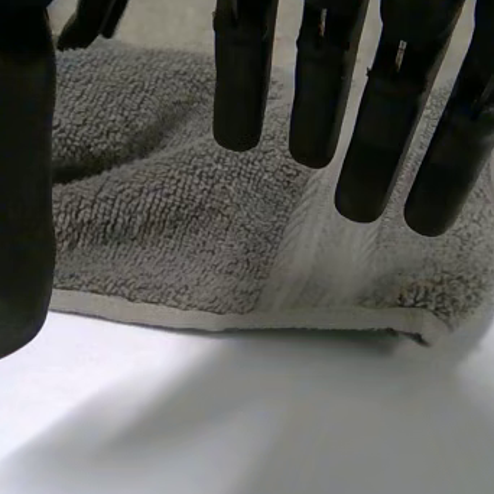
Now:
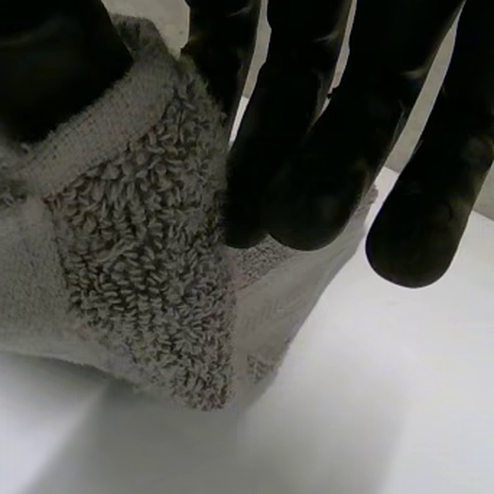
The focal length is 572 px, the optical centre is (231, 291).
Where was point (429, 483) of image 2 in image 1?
out of view
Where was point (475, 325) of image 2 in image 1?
out of view
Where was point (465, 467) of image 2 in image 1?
out of view
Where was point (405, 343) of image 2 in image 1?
out of view
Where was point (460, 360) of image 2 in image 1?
out of view
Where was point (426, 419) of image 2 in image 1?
out of view
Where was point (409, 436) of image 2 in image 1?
out of view
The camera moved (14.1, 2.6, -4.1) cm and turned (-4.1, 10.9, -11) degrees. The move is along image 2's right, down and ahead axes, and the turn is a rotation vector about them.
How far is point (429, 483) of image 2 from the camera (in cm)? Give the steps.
Match in image 1: out of view, so can't triangulate
Depth by eye: about 33.6 cm
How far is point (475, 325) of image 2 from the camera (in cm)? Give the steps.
Match in image 1: out of view, so can't triangulate
Depth by eye: about 47.0 cm
